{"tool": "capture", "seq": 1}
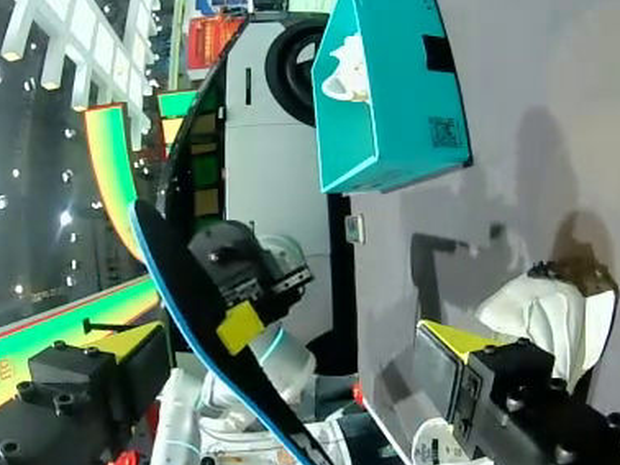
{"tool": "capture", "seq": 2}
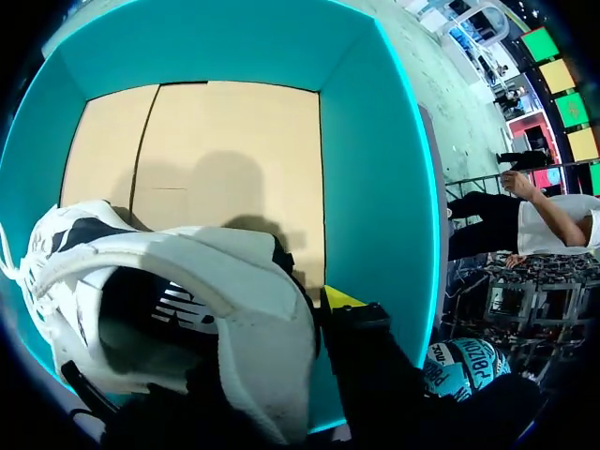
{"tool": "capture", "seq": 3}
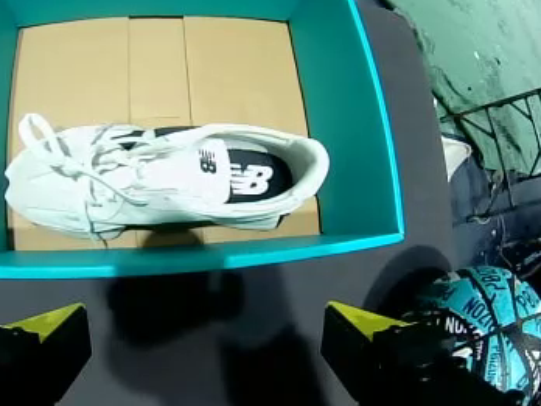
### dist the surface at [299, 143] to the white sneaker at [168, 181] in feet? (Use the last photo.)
0.4 feet

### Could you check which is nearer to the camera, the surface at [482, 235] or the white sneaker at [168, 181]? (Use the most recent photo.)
The white sneaker at [168, 181]

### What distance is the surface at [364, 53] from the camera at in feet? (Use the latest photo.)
0.9 feet

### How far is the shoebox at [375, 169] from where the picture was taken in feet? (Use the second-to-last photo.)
0.4 feet

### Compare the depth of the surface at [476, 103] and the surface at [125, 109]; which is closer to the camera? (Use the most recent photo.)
The surface at [125, 109]

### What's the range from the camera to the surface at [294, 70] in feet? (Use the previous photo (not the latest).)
0.6 feet

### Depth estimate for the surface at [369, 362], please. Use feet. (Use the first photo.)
3.1 feet

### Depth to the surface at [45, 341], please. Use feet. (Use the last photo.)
0.2 feet

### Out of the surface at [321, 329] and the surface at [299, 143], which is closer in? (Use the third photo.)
The surface at [299, 143]

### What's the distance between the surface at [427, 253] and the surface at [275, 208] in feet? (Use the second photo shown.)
0.5 feet

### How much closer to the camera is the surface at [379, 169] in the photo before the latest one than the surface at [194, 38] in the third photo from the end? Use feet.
18.9 feet

